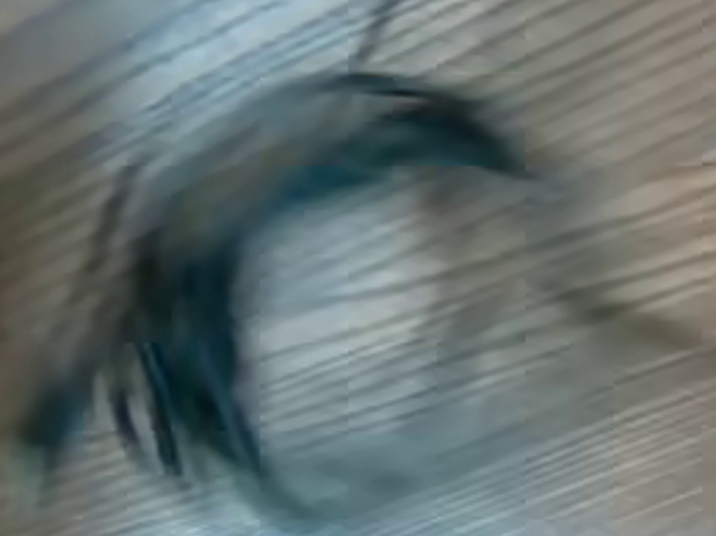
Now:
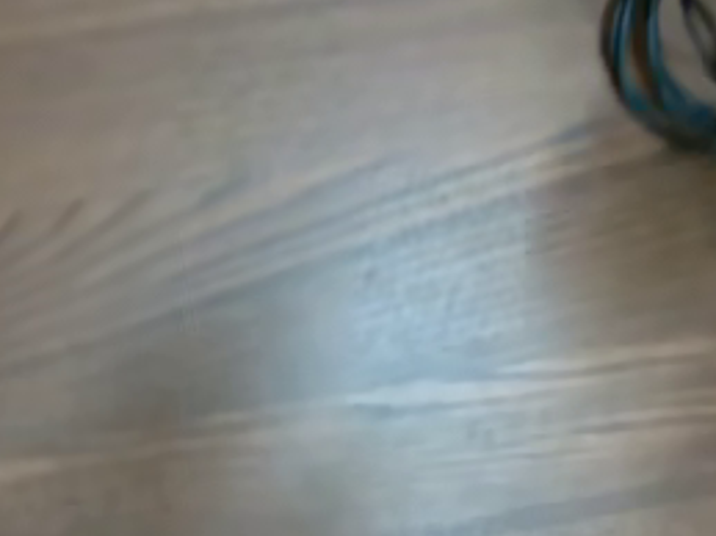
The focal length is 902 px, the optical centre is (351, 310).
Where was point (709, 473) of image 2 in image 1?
[639, 372]
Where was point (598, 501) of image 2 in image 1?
[499, 437]
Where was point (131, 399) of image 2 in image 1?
out of view
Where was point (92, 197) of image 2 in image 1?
out of view
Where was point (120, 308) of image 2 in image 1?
out of view
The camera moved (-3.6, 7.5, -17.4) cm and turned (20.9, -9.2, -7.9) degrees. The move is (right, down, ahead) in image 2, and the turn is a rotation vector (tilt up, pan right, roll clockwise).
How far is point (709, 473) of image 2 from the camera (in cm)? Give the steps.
Same point in image 1: (639, 372)
Lens distortion: small
Corrected for the turn = (639, 372) rotated by (-20.9, 9.2, 7.9) degrees = (815, 806)
Shift in y = 806 - 473 = 333 px
Pixels from centre = 806 - 310 = 496 px
Depth = (focal length * move down - pixels from centre * move ahead) / shift = (902 * 7.5 - 496 * (-17.4)) / 333 = (6765 - (-8630.4)) / 333 = 15395.4 / 333 = 46.2 cm
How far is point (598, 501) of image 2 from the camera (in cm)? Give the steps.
Same point in image 1: (499, 437)
Lens distortion: small
Corrected for the turn = (499, 437) rotated by (-20.9, 9.2, 7.9) degrees = (638, 858)
Shift in y = 858 - 501 = 357 px
Pixels from centre = 858 - 310 = 548 px
Depth = (focal length * move down - pixels from centre * move ahead) / shift = (902 * 7.5 - 548 * (-17.4)) / 357 = (6765 - (-9535.2)) / 357 = 16300.2 / 357 = 45.7 cm
